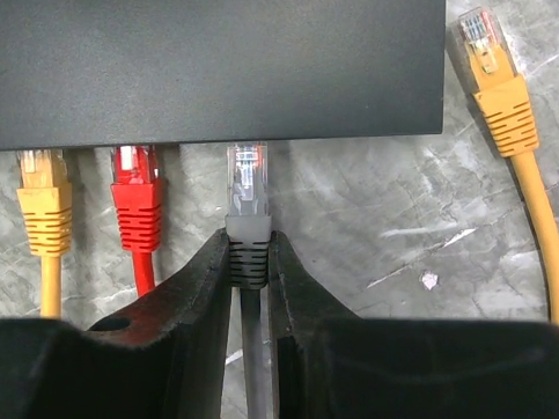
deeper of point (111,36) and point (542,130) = Point (542,130)
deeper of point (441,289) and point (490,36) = Point (441,289)
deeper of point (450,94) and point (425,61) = Point (450,94)
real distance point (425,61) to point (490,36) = 0.027 m
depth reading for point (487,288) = 0.154 m
